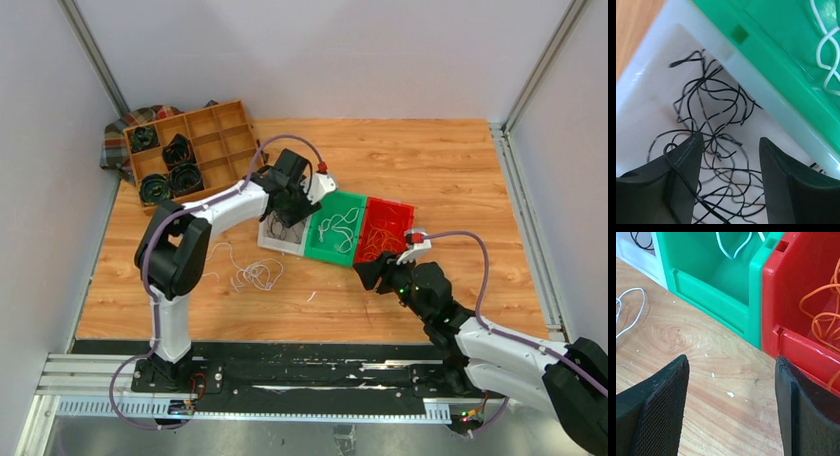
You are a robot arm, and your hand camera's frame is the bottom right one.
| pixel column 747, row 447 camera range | 22 centimeters |
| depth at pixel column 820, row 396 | 9 centimeters |
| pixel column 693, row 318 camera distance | 29 centimeters |
